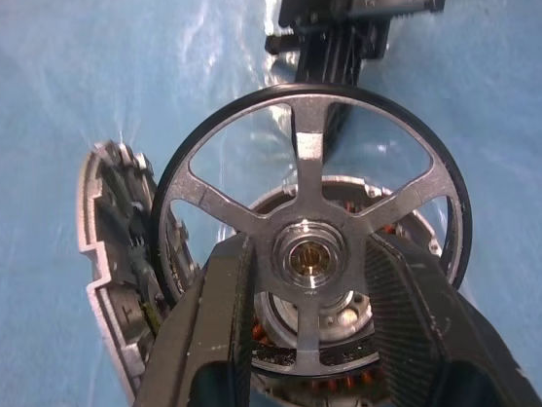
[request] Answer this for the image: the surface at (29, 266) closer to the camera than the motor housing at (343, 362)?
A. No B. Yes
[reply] A
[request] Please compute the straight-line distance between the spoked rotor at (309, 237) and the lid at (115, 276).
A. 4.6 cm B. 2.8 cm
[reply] A
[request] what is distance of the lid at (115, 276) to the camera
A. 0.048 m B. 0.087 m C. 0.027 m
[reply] B
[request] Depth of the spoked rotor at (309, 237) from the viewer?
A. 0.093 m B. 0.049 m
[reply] A
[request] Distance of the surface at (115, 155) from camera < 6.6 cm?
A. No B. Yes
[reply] A
